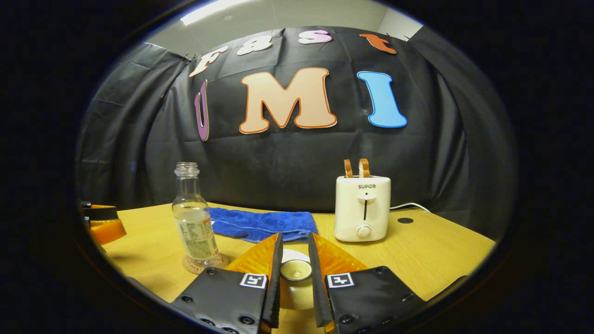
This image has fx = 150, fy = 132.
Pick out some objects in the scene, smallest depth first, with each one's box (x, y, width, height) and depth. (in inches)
- clear glass bottle: [172, 162, 53, 111], 6.7 in
- white toaster: [334, 176, 57, 66], 11.4 in
- blue towel: [210, 208, 108, 35], 14.2 in
- blue letter I: [357, 71, 50, 57], 18.4 in
- orange letter M: [239, 67, 98, 67], 20.1 in

